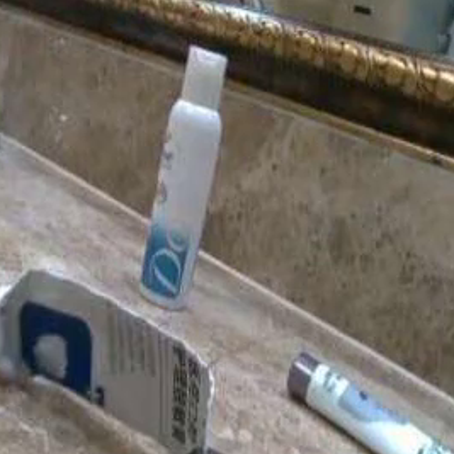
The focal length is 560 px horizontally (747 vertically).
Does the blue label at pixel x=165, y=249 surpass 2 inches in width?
no
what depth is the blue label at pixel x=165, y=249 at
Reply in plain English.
15.8 inches.
